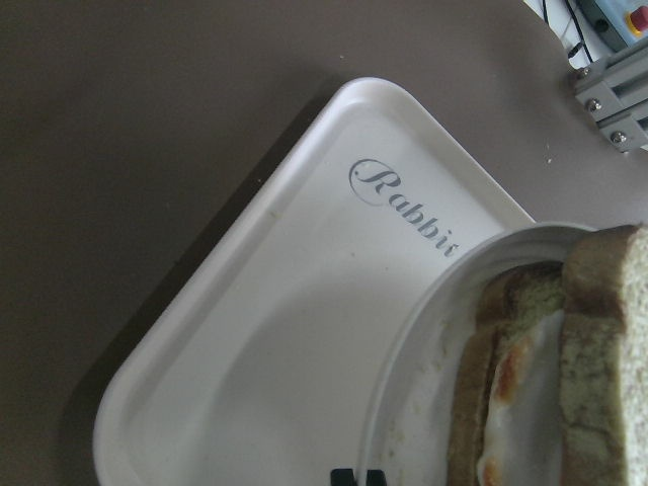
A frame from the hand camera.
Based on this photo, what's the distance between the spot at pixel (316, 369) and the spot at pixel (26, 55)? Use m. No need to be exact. 0.17 m.
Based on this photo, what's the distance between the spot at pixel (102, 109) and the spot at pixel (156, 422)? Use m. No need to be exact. 0.12 m.
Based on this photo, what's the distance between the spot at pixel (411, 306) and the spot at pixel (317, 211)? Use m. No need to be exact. 0.07 m.
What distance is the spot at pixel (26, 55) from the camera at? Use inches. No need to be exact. 7 in.
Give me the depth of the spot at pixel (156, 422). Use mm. 165 mm.
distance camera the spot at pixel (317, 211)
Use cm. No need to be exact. 22 cm.
